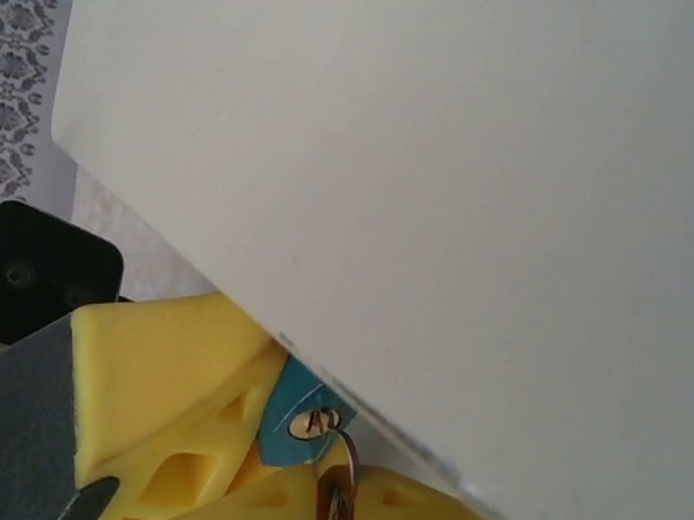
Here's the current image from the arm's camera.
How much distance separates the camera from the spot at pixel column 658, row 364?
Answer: 0.052 meters
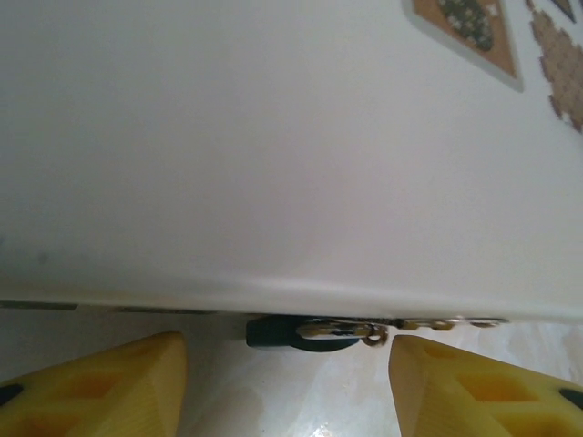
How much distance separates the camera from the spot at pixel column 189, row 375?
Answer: 0.105 meters
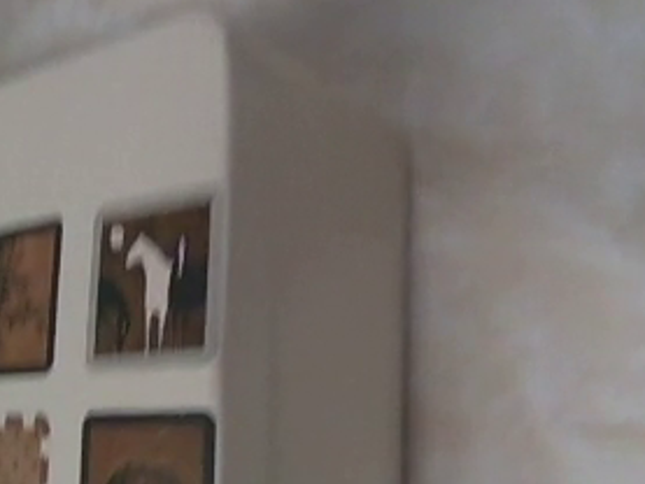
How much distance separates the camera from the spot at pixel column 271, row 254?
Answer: 0.205 meters
